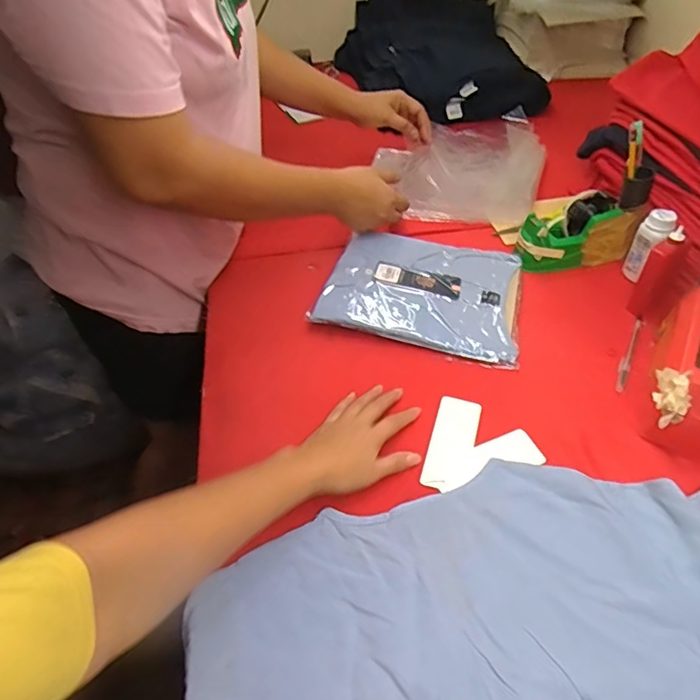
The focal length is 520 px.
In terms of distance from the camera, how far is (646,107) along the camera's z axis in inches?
31.99

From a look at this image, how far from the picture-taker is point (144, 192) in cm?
59.4

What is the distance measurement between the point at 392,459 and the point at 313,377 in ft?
0.555

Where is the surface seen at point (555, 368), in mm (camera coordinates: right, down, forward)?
(252, 23, 636)

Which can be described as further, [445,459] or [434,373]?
[434,373]

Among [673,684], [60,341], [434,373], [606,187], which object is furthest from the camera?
[60,341]

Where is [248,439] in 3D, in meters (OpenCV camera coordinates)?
(-0.117, 0.104, 0.597)

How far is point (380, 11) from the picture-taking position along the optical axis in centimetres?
134.7

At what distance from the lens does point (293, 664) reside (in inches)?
16.61

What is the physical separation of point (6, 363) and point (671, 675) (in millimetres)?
1369

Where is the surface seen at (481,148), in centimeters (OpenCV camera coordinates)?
(25.7, -39.3, 101.1)

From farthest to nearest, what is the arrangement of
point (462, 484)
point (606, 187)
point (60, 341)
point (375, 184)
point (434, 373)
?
point (60, 341)
point (606, 187)
point (375, 184)
point (434, 373)
point (462, 484)

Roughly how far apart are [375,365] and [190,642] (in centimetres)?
35.8

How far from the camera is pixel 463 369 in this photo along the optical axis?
641 millimetres

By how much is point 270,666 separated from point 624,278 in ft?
2.206

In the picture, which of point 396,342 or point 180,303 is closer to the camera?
point 396,342

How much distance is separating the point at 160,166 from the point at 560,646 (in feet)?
1.980

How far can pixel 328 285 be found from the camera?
0.721m

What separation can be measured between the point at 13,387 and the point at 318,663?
116.7cm

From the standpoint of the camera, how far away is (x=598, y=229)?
74.1cm

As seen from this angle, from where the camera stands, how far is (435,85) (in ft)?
3.636

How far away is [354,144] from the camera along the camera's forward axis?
1.188 m

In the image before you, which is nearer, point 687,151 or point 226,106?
point 226,106
